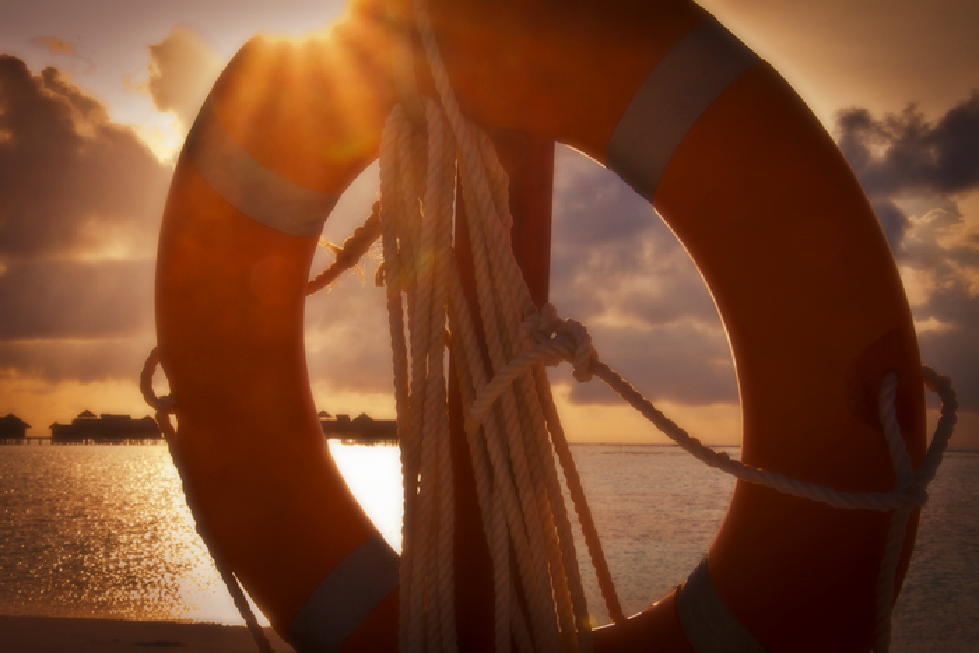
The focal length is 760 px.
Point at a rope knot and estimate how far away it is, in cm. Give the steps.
Position in the image: (561, 340)
Opposite edges: (529, 315), (592, 364)
Size in the image = sqrt((592 - 529)^2 + (364 - 315)^2) = 80 px
Actual size: about 7.0 cm
Distance from the camera = focal length * actual size / size in the image = 760 * 7.0 / 80 = 66.5 cm
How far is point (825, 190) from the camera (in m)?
0.665
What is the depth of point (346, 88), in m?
0.747
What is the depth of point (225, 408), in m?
0.788
